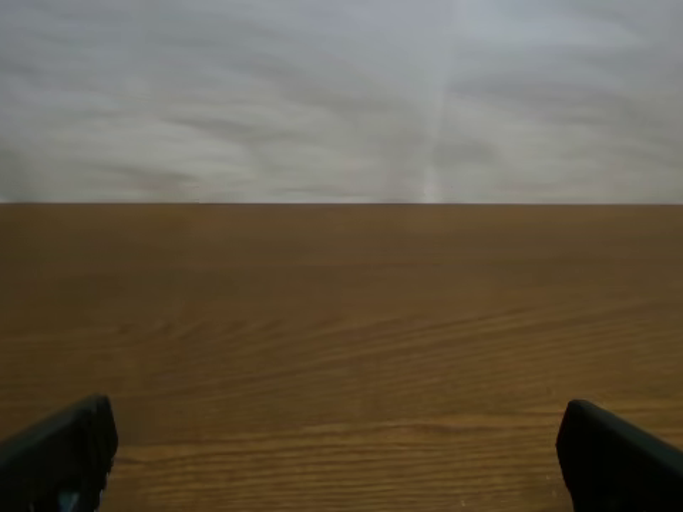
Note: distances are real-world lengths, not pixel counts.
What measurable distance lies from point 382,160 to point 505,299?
10.55 inches

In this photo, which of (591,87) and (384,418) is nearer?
(384,418)

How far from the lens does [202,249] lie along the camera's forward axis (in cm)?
51.1

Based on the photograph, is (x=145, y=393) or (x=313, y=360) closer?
(x=145, y=393)

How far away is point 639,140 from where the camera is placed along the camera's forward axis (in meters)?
0.692

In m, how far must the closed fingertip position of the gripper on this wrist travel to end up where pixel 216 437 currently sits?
0.231

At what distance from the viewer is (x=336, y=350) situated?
383mm

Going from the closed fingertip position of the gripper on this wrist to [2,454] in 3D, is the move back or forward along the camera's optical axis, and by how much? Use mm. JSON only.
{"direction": "back", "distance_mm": 27}

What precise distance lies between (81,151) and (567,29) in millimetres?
632

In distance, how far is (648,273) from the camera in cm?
54.7

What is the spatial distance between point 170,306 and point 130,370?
8.4cm

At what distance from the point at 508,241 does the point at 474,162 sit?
0.453ft

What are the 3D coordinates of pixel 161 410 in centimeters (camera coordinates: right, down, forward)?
(-12.4, 10.6, 31.3)

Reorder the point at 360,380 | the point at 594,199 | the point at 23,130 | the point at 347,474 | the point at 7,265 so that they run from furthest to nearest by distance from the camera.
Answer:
the point at 594,199, the point at 23,130, the point at 7,265, the point at 360,380, the point at 347,474

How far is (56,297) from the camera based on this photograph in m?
0.412

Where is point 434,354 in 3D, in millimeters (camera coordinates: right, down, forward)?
(78, 83, 388)

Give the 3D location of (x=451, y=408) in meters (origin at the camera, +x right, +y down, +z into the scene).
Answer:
(0.080, 0.112, 0.337)

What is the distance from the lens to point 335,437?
307 millimetres

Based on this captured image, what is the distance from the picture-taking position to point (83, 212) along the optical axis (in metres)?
0.569

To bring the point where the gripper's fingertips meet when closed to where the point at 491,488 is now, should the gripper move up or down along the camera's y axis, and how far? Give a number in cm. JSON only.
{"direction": "down", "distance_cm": 10.6}

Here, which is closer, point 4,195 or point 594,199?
point 4,195

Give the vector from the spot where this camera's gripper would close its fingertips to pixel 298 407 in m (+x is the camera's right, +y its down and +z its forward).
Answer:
(-0.029, 0.072, 0.230)

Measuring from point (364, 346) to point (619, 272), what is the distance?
34.5 centimetres

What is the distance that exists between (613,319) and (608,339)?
4.0cm

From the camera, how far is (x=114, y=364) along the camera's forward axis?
346 mm

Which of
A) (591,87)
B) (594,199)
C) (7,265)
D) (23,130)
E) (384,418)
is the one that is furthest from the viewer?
(594,199)

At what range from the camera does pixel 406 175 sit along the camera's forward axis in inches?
25.91
